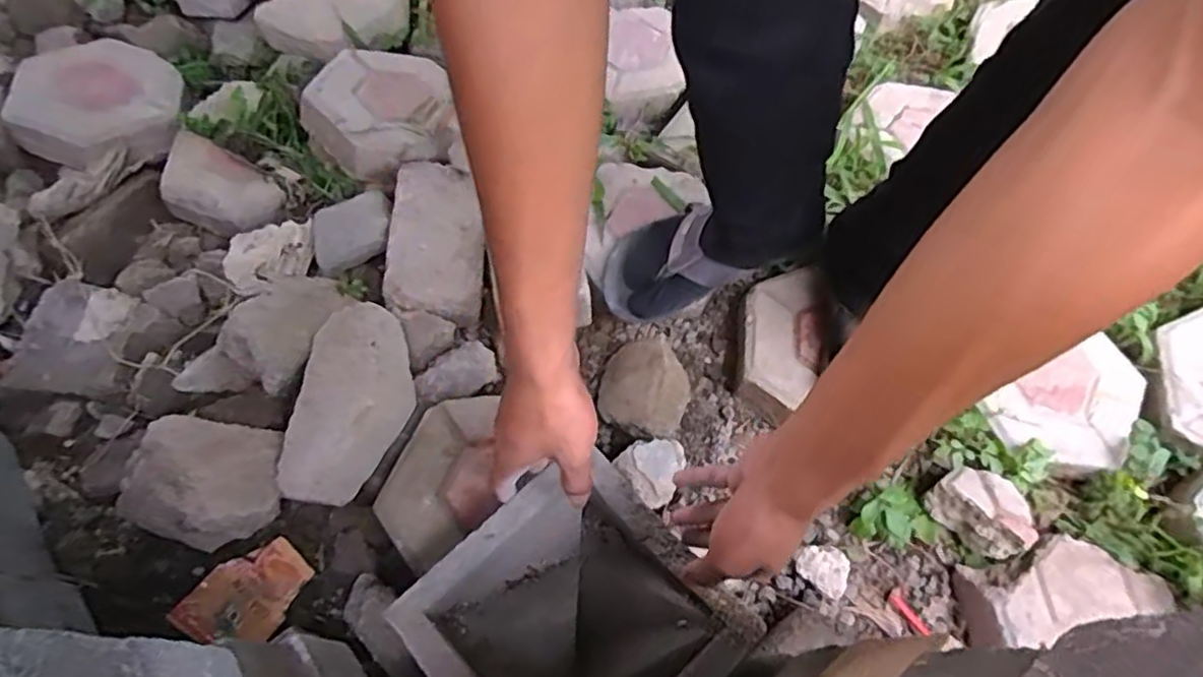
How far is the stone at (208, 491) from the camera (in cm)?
64.9
